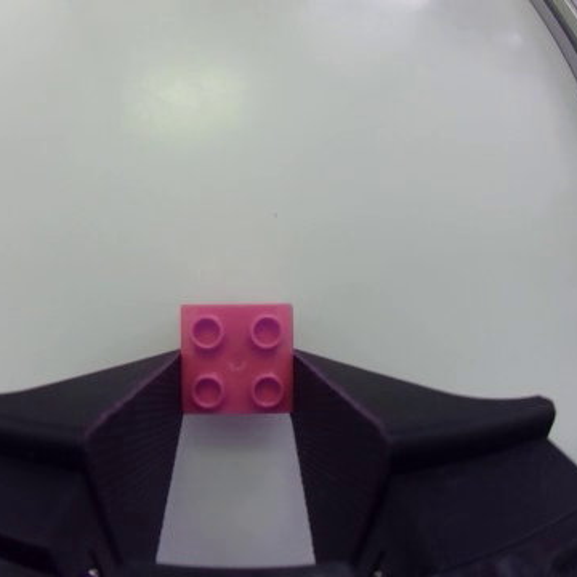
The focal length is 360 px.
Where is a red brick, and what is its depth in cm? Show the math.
Location: (238, 356)
Endpoints: (236, 305), (236, 412)
Size in the image = 412 - 305 = 107 px
Physical size ~ 3.0 cm
Depth = focal length * physical size / size in the image = 360 * 3.0 / 107 = 10.1 cm
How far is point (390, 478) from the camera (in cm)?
4.0
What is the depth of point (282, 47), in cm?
15.0
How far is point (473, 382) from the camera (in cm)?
12.8
